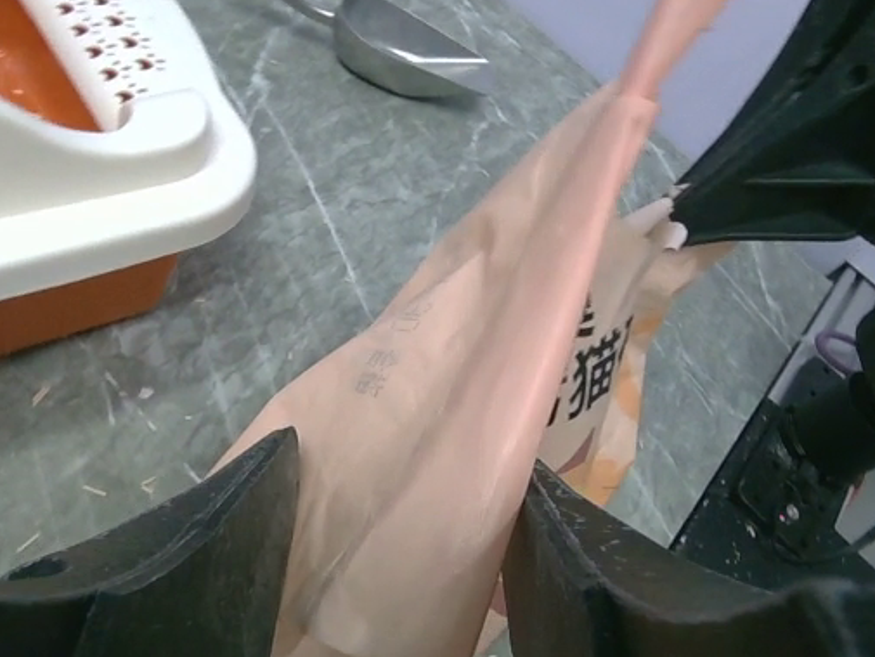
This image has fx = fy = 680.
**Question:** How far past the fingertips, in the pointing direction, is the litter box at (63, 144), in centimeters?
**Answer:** About 12.4 cm along the axis.

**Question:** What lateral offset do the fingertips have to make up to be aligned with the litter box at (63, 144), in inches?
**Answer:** I'd say 4.7 in to the left.

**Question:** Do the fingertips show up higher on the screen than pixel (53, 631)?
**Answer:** Yes.

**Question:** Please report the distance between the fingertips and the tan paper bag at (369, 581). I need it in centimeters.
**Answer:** 3.4 cm away.

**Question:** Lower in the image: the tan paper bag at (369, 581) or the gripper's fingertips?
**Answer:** In the image, the tan paper bag at (369, 581) appears lower than the gripper's fingertips.

